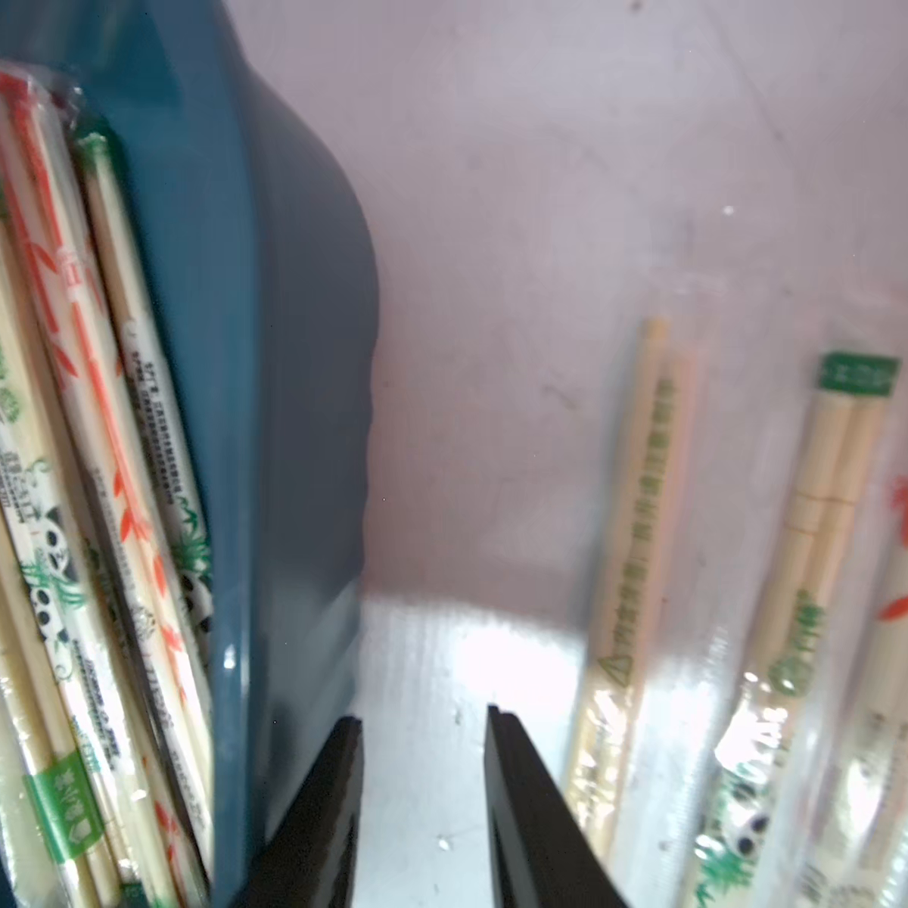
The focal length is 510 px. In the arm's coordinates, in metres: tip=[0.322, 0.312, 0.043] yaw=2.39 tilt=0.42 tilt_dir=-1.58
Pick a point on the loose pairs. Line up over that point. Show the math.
Loose pairs: at (828, 511)
Going straight down, the gripper lands at: (469, 664)
Error right in the picture ~ 0.067 m
Error up in the picture ~ 0.041 m
Picture right, in the arm's axes = (cos(yaw), sin(yaw)) = (cos(2.39), sin(2.39)) = (-0.731, 0.683)
Picture up, in the arm's axes = (-sin(yaw), cos(yaw)) = (-0.683, -0.731)
Move = error right * picture right + error up * picture up = 0.067 * (-0.731, 0.683) + 0.041 * (-0.683, -0.731) = (-0.077, 0.016) m
Goal = tip + move = (0.322, 0.312) + (-0.077, 0.016) = (0.245, 0.328) m
Distance to move = sqrt((-0.077)**2 + 0.016**2) = 0.079 m
Lined up before the move (within 0.02 m)? 0.079 >= 0.02, so no
